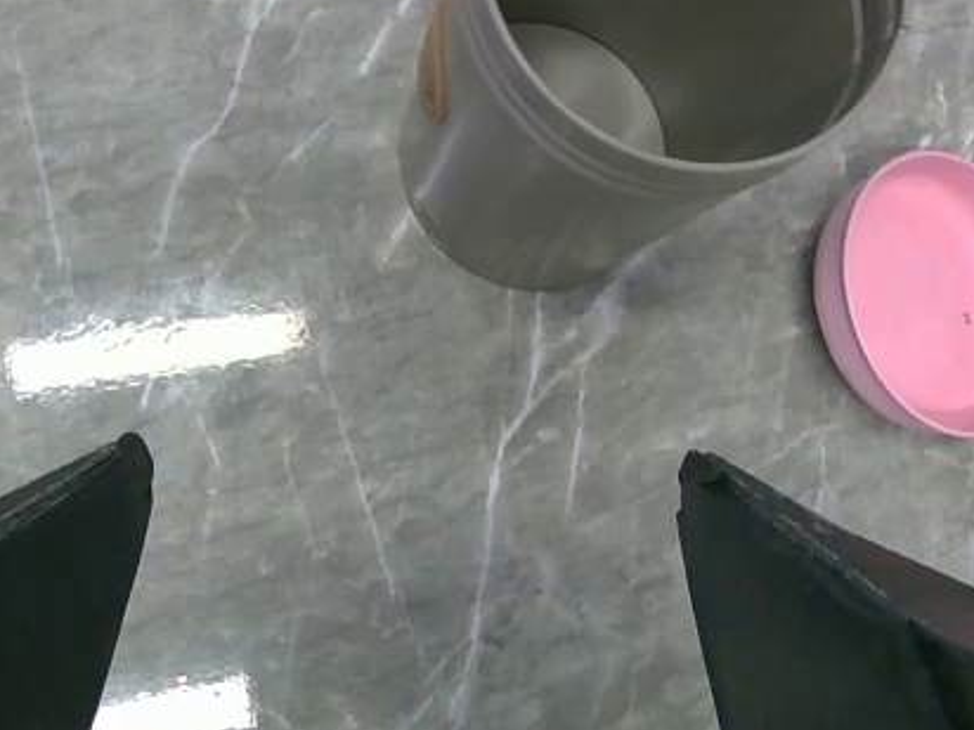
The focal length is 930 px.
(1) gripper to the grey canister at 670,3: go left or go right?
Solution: right
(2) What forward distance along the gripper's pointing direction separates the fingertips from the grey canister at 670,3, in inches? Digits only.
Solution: 8.2
